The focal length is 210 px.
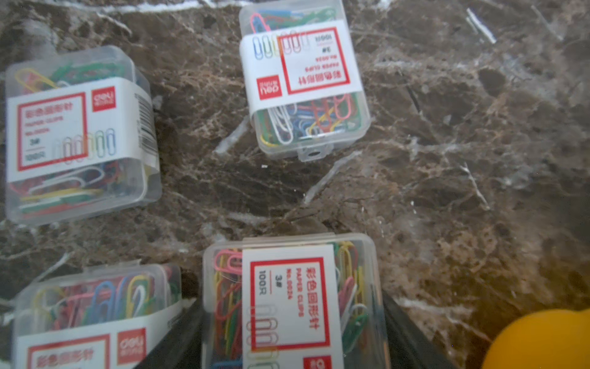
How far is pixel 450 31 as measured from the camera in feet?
0.414

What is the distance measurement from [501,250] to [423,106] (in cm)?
8.1

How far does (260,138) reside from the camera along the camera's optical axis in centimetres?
9.1

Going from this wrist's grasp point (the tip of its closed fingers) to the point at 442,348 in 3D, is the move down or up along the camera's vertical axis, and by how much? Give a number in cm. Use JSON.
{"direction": "down", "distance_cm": 2.2}

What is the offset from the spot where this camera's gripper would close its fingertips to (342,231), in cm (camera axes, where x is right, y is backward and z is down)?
(2.5, -1.0, -2.8)

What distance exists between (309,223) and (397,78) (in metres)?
0.094

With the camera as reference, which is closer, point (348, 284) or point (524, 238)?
point (348, 284)

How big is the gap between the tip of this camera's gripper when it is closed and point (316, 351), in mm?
27

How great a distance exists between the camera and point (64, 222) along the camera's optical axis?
4.10 inches

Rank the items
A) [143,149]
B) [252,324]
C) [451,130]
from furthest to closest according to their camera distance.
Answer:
[451,130]
[143,149]
[252,324]

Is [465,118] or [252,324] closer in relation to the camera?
[252,324]

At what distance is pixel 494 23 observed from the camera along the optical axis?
0.128 m

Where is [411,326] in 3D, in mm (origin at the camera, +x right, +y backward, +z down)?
(39, -67, 43)

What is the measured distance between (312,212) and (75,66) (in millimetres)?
126

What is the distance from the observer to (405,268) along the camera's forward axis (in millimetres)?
103

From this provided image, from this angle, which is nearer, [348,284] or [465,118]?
[348,284]

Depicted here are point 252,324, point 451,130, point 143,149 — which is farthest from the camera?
point 451,130

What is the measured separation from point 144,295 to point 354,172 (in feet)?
0.346

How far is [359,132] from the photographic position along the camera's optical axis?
94mm

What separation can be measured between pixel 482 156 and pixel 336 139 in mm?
86

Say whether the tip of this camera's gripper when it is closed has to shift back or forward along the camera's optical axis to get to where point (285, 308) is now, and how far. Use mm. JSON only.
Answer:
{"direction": "back", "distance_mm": 23}

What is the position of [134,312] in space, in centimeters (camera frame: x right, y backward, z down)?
(-5.8, -7.6, 4.4)

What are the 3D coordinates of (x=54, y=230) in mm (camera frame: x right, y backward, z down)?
(-120, -104, 22)

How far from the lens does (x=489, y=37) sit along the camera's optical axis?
0.413 ft

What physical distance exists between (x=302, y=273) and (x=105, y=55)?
0.124m

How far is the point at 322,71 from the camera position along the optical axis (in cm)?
9.3

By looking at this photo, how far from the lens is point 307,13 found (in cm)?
9.9
